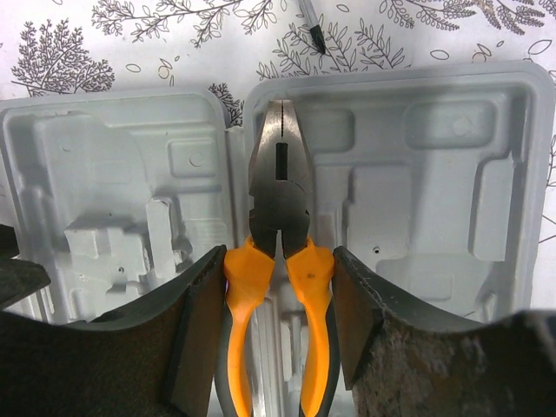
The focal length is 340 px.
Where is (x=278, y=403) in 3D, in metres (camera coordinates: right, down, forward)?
(-0.002, 0.117, 0.206)

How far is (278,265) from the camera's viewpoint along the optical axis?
16.8 cm

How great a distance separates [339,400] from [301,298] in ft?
0.350

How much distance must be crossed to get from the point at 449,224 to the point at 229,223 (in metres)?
0.108

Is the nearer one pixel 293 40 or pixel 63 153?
pixel 293 40

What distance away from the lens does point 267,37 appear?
0.516 feet

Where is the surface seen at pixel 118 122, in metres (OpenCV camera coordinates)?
(-0.076, -0.042, 0.158)

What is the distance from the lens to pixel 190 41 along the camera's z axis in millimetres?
163

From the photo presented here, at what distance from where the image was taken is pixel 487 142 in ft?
0.503

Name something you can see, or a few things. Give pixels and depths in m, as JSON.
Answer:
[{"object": "orange-handled pliers", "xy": [280, 174], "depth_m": 0.128}]

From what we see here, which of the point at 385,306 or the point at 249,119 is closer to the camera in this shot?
the point at 385,306

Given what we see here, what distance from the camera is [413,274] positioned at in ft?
0.570

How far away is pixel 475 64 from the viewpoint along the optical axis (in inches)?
5.77

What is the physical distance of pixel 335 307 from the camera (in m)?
0.133

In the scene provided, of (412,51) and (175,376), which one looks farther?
(412,51)

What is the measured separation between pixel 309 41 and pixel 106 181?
0.415 feet

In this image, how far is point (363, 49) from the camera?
152 mm

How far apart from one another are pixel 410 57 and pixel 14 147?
20.5 cm
